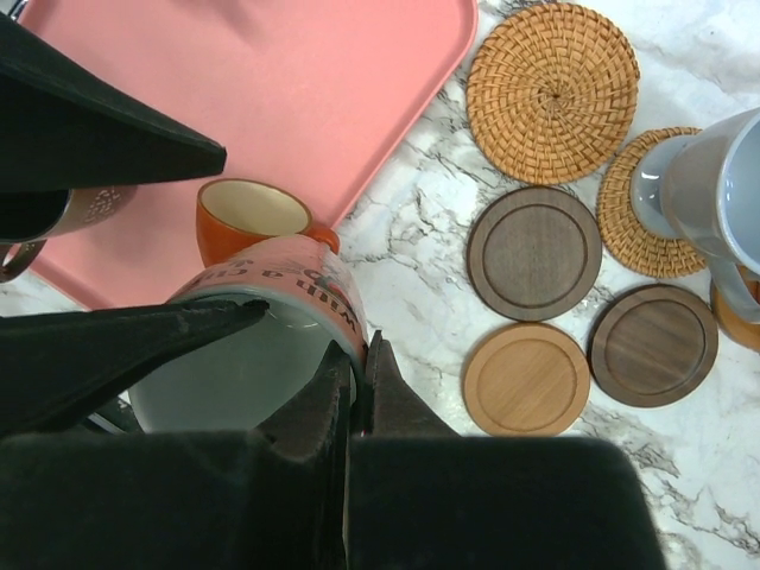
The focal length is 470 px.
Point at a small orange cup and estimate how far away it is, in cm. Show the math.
Position in the image: (241, 213)
Edges: (196, 224), (310, 213)
Apparent size = √((310 − 196)² + (224 − 213)²) = 115 px
Real size ≈ 6.5 cm
Distance from the camera = focal length × real size ÷ apparent size = 470 × 6.5 ÷ 115 = 26.6 cm
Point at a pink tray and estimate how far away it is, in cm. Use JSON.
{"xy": [310, 88], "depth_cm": 28.8}
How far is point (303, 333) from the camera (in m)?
0.184
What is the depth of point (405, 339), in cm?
32.5
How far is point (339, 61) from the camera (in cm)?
28.5
